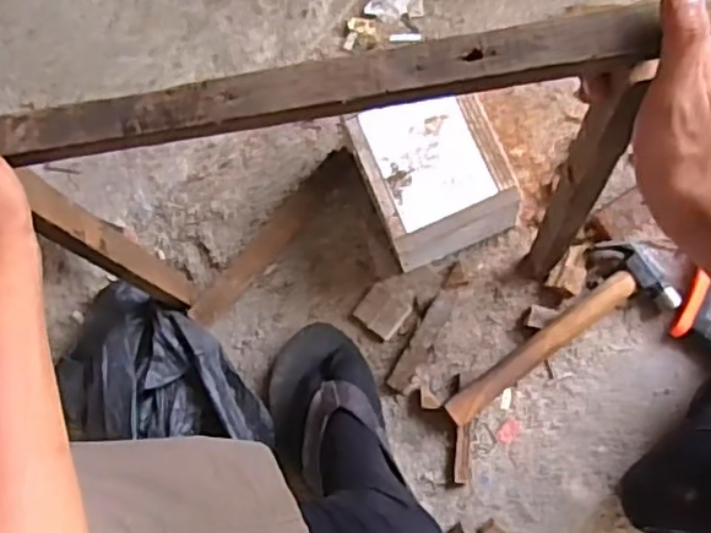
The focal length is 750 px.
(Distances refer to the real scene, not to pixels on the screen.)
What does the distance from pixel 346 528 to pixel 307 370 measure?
186 millimetres

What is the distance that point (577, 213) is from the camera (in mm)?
568

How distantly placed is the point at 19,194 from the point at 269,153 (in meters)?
0.433

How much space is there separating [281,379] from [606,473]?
0.331 meters

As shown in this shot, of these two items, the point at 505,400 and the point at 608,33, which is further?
the point at 505,400

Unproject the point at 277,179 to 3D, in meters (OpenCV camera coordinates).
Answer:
(-0.085, -0.093, 0.806)

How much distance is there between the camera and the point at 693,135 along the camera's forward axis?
0.363 meters

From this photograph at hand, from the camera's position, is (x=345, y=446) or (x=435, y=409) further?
(x=435, y=409)

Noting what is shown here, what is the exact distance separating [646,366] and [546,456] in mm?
131

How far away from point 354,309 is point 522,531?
27.3 centimetres

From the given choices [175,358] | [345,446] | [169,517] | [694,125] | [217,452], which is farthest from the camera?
[175,358]

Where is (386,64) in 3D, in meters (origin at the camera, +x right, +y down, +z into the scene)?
(0.015, -0.101, 0.381)

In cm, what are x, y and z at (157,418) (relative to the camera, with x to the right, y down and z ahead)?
(-19.8, 15.2, 72.7)

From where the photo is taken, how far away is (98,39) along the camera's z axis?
0.815 meters

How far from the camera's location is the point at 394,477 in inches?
26.59

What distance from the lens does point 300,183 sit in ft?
2.579

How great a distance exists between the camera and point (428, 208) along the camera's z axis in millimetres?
682

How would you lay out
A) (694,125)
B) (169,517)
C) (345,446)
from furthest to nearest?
(345,446) → (169,517) → (694,125)

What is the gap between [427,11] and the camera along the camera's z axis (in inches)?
32.01

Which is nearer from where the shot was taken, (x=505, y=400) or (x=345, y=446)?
(x=345, y=446)

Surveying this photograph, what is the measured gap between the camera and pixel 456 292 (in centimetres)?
76.8

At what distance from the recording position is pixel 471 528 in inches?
28.62

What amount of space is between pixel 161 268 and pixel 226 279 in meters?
0.098
